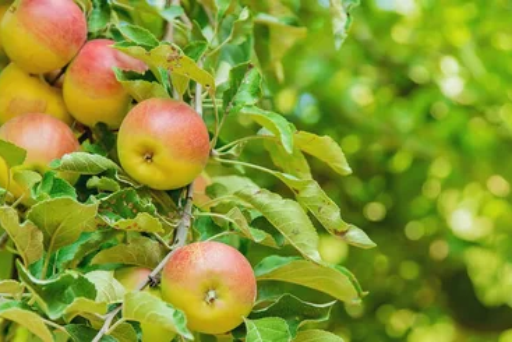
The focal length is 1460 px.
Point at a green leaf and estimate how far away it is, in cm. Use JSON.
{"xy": [310, 277], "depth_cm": 111.4}
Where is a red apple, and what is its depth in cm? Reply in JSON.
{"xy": [209, 286], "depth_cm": 102.3}
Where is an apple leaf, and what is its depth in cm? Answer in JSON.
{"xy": [276, 214], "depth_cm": 109.0}
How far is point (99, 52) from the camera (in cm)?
116.2
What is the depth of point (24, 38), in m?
1.168
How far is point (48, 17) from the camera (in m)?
1.168
